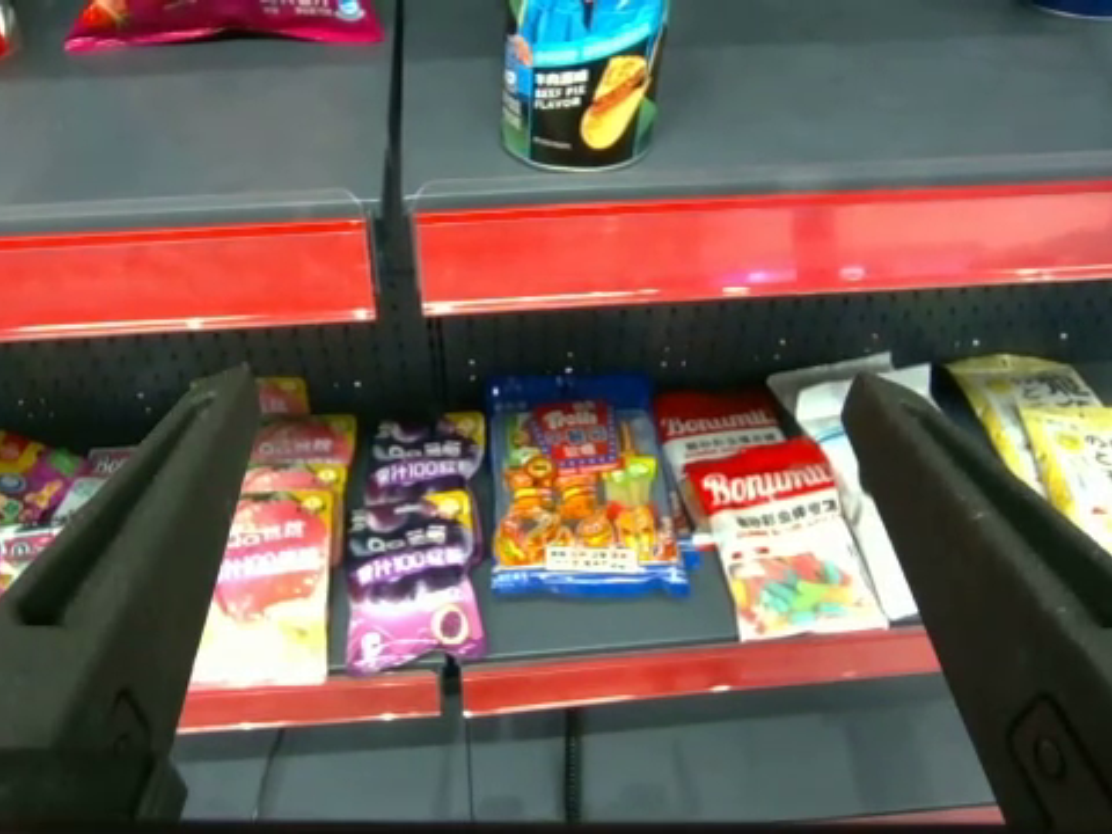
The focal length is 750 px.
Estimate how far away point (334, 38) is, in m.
0.40
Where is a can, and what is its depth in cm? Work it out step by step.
Location: (584, 45)
Opposite edges: (505, 81), (655, 87)
Apparent size = sqrt((655 - 505)**2 + (87 - 81)**2) = 150 px
Actual size ~ 5.8 cm
Depth = focal length * actual size / apparent size = 750 * 5.8 / 150 = 29.0 cm
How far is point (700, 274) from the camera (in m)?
0.30
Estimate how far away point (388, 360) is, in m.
0.73
